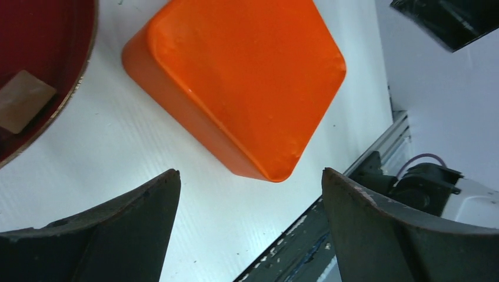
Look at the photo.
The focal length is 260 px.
Find: distance between gripper tips and the round dark-red plate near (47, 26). Give it in inches.
Answer:
6.9
